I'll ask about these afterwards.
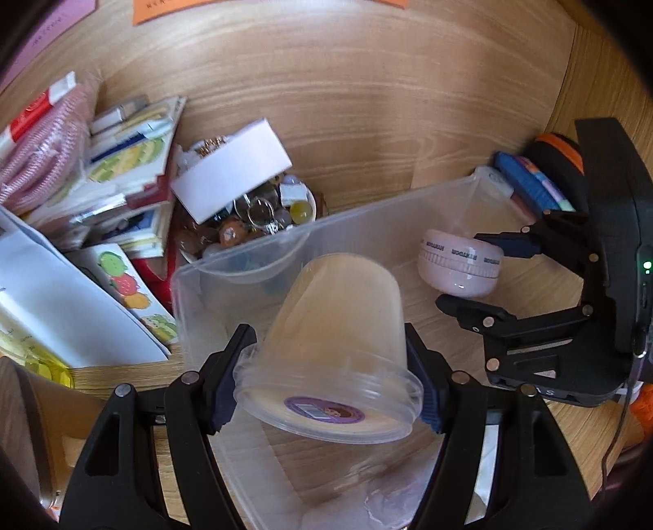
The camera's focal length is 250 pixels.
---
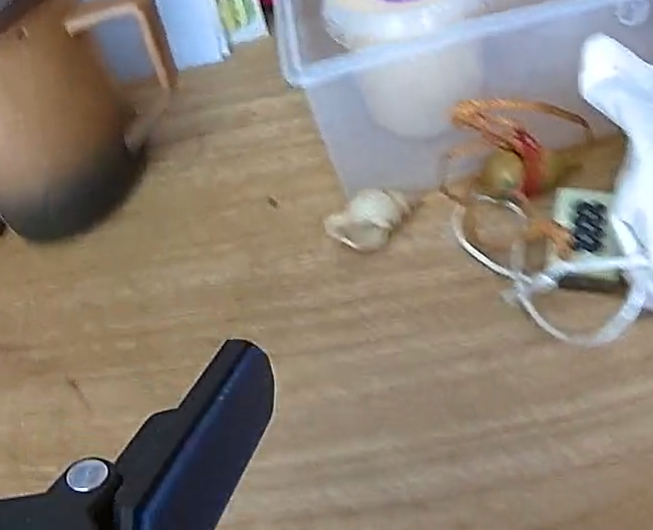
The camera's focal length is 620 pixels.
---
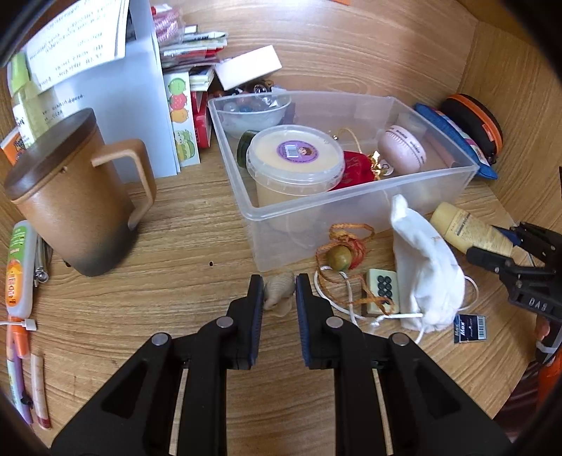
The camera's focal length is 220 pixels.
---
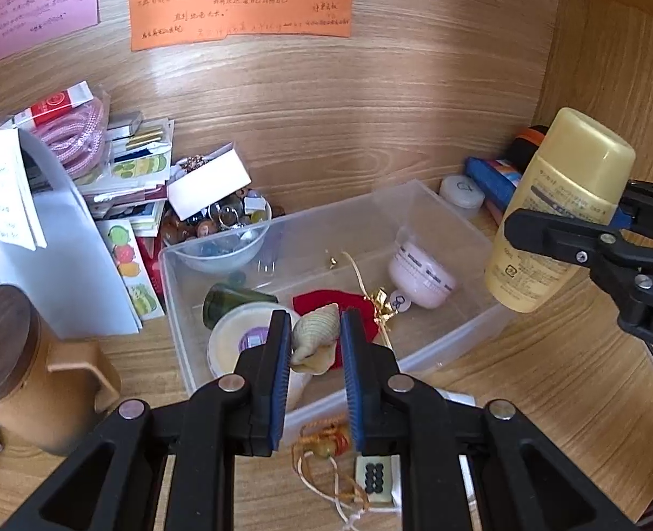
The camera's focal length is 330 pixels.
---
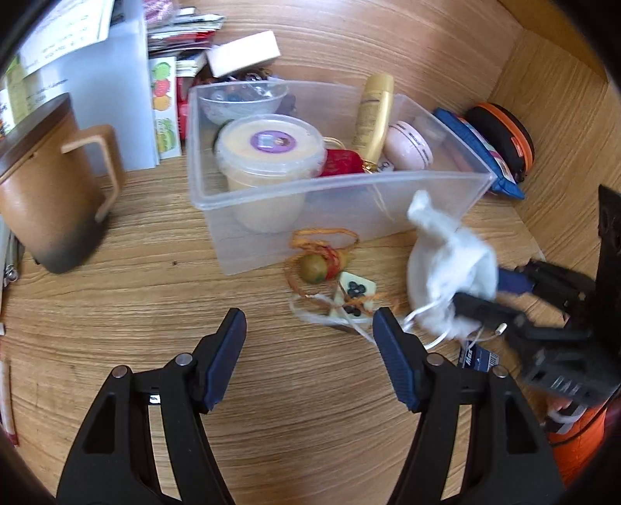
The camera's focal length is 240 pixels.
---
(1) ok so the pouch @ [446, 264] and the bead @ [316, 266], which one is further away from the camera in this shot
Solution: the bead
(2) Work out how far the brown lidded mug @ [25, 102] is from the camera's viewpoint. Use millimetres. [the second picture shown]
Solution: 220 mm
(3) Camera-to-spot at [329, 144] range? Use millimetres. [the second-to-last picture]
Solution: 349 mm
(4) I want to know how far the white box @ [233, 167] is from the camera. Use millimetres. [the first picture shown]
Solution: 130 mm
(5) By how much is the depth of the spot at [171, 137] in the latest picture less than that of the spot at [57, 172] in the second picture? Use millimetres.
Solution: 62 mm
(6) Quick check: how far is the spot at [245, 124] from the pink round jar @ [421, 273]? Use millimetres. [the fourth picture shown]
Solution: 219 mm
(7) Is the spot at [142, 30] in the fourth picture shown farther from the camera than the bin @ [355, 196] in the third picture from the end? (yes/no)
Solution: yes
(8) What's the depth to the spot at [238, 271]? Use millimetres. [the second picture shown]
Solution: 243 mm
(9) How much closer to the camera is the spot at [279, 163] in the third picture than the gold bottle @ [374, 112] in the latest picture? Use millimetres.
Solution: 68 mm
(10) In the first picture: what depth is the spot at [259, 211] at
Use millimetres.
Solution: 162 mm
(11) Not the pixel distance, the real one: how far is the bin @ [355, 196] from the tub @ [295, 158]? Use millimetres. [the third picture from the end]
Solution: 50 mm
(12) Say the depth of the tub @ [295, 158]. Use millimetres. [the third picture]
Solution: 137 mm
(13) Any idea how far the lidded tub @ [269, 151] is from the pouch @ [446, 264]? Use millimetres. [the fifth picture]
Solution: 121 mm
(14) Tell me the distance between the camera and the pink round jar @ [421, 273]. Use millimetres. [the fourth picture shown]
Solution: 261 mm
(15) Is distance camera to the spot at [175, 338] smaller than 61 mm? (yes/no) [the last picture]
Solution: no
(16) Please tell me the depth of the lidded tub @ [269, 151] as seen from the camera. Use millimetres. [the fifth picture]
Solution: 128 mm
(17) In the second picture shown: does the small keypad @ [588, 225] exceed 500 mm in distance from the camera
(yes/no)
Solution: no
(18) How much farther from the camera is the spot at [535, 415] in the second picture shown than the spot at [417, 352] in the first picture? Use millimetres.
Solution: 93 mm
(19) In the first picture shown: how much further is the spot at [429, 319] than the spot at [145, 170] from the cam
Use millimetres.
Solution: 106 mm
